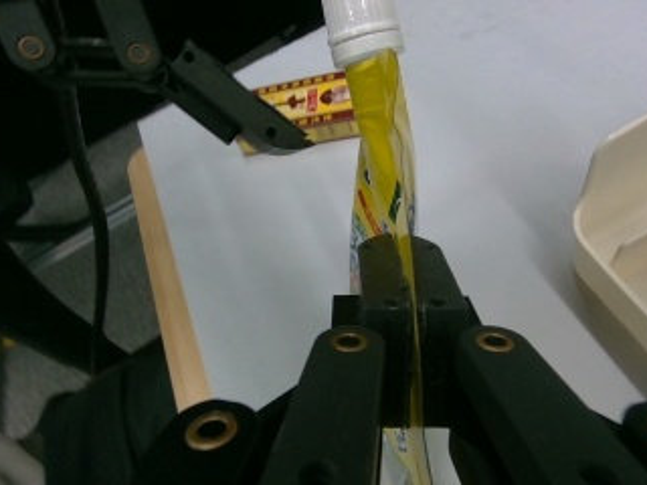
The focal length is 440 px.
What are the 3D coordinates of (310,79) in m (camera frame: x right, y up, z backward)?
(-0.011, 0.144, -0.390)

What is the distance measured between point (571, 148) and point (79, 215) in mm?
1550

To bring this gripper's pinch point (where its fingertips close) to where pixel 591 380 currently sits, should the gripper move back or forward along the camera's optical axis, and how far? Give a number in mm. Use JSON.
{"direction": "forward", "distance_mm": 117}

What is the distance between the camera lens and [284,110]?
1.255ft

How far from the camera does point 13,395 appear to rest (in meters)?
1.283

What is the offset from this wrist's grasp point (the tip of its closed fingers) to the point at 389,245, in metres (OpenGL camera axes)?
(0.000, 0.008, -0.003)

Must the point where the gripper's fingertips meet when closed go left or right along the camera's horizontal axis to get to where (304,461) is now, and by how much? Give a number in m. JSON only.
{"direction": "left", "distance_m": 0.020}

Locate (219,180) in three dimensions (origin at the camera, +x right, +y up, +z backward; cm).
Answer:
(-9.2, 5.5, -39.8)

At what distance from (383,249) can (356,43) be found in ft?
0.161

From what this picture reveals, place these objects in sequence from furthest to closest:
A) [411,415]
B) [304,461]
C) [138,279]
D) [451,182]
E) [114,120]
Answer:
[114,120] → [138,279] → [451,182] → [411,415] → [304,461]

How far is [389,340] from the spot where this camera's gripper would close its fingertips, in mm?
32

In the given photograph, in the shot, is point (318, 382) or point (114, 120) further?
point (114, 120)

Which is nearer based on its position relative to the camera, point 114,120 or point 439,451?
point 439,451

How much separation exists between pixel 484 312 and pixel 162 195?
0.300 metres

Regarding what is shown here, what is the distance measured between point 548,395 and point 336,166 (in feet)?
1.043

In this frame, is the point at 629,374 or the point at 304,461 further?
the point at 629,374

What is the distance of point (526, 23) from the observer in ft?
1.223

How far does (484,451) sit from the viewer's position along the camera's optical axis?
0.202 feet

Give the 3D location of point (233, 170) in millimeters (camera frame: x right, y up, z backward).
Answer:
(-79, 64, -399)

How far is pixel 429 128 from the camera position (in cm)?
35.0

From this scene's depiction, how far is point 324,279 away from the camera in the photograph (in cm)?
31.5

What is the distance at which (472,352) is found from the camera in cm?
6.7

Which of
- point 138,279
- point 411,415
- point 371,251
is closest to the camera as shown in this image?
point 411,415

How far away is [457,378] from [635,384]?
216 mm

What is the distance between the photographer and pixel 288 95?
15.30 inches

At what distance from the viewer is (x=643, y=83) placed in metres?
0.305
